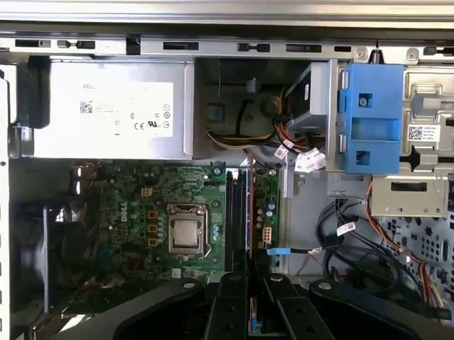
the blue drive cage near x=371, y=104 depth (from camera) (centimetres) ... 21.0
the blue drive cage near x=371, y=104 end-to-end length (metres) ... 0.082
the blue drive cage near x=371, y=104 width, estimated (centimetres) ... 4.5
